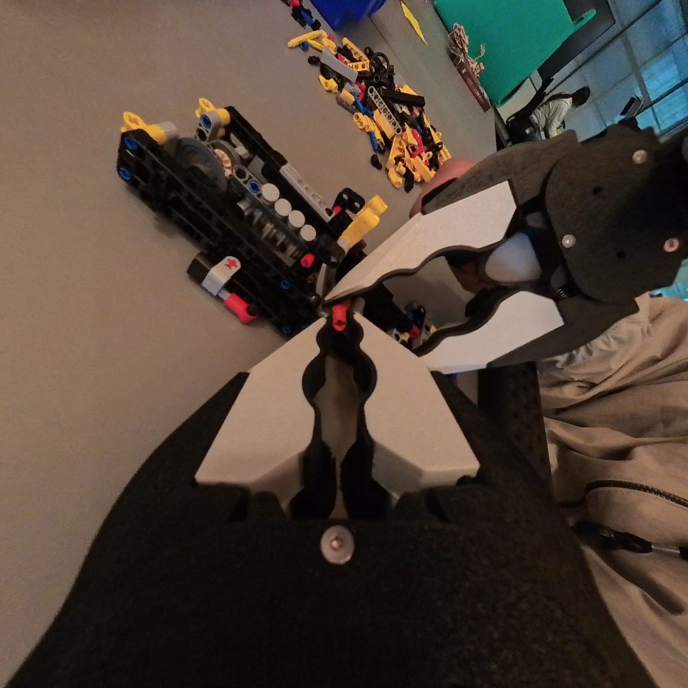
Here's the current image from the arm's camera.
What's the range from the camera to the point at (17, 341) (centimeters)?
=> 9 cm
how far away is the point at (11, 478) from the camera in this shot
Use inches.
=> 3 in
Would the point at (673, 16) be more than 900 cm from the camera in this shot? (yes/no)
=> No
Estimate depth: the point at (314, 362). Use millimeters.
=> 100 mm
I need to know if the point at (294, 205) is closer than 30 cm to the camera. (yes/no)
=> Yes
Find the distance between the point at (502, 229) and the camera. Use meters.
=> 0.14 m
